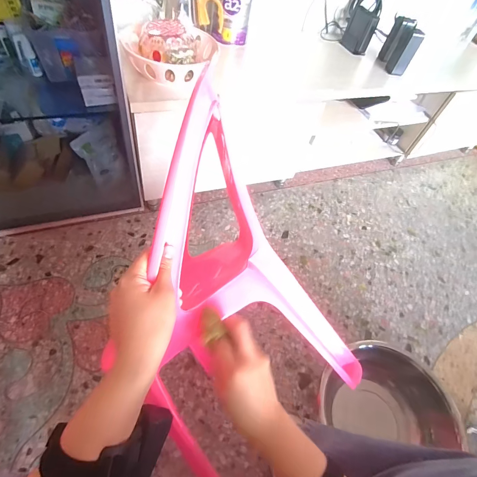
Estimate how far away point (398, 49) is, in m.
0.919
